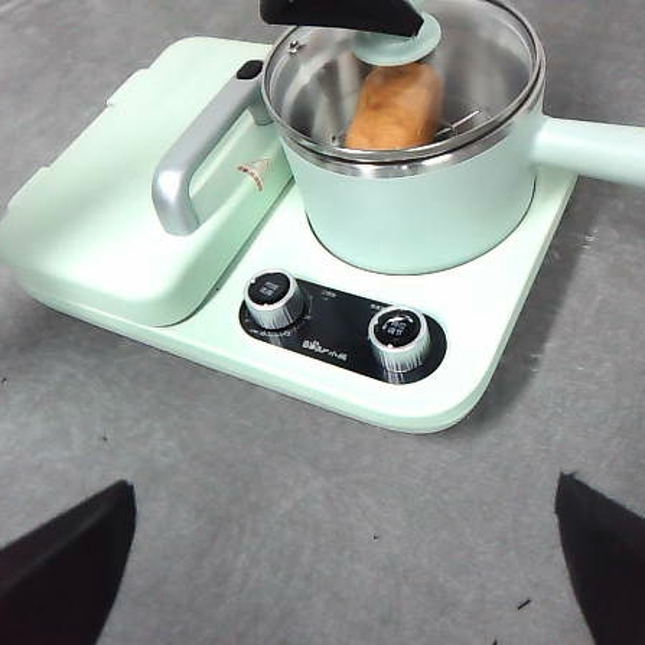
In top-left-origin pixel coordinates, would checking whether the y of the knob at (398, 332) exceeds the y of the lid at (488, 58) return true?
yes

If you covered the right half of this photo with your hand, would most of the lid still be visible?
no

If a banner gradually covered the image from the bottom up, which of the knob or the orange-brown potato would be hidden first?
the knob

